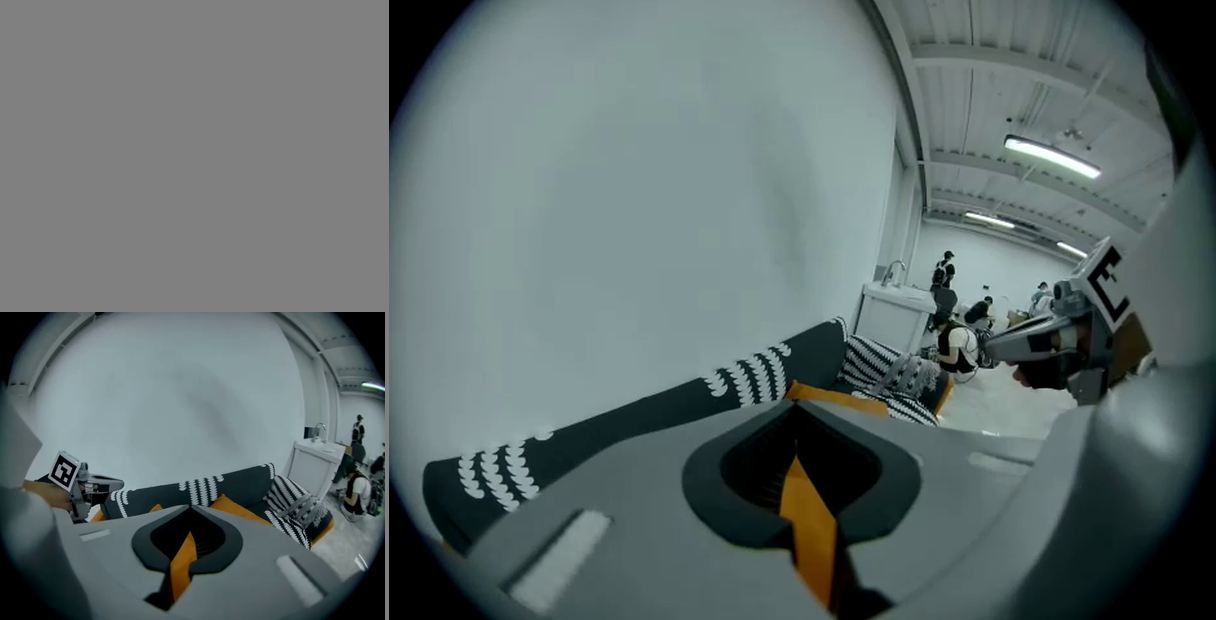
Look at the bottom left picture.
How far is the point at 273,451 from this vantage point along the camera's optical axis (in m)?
0.64

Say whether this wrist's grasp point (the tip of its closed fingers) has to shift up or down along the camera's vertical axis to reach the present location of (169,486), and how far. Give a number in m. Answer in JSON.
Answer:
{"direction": "down", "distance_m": 0.108}

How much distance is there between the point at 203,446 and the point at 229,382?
1.516ft

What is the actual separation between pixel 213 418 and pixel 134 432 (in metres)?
0.50

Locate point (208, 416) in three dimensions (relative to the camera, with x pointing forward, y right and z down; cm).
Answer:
(51.2, 9.8, -28.8)

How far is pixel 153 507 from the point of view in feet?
1.92

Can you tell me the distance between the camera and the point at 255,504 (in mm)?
633

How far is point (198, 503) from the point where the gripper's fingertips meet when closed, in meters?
0.54

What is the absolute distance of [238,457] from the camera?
2.054ft

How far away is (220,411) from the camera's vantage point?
1.655 feet

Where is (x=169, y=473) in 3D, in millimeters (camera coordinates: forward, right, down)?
(612, -157, 67)

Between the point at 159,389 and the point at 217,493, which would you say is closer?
the point at 159,389

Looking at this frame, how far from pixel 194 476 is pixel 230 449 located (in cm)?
31.5

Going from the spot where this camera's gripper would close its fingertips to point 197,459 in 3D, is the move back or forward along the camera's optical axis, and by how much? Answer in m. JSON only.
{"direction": "forward", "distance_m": 0.494}

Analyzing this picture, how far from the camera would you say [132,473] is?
58.1 centimetres

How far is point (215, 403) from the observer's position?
1.597 ft

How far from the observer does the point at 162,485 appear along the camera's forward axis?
2.057ft

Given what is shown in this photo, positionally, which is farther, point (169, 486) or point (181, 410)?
point (169, 486)

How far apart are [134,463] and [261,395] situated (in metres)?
1.03

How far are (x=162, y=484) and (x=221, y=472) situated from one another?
43.7 cm

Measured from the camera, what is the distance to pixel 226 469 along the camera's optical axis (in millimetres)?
644

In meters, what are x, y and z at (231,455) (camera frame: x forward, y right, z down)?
(0.612, 0.270, -0.063)

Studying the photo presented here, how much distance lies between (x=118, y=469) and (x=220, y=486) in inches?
29.67

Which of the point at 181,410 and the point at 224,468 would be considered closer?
the point at 181,410

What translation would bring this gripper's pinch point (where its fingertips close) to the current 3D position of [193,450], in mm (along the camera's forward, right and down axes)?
(470, 10, -141)
